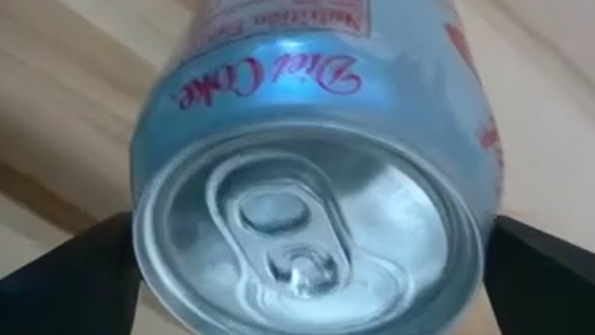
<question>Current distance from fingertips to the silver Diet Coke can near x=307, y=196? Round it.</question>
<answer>It's 2 cm.</answer>
